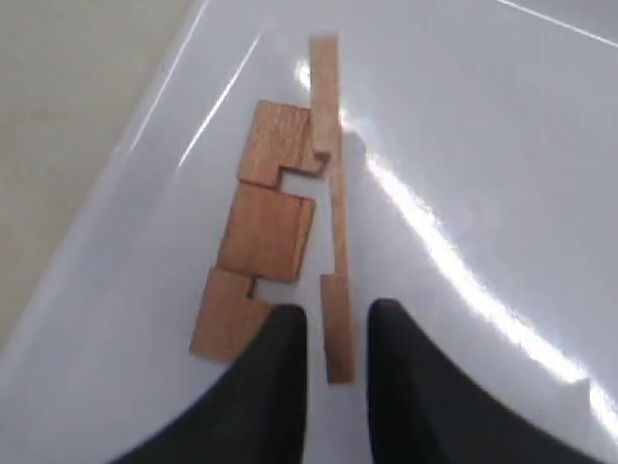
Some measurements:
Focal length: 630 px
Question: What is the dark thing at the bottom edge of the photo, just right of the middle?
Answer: A black gripper finger

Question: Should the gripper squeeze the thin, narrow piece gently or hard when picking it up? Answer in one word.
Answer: Gently

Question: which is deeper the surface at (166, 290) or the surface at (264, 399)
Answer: the surface at (166, 290)

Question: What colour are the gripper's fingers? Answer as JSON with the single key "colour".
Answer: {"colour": "black"}

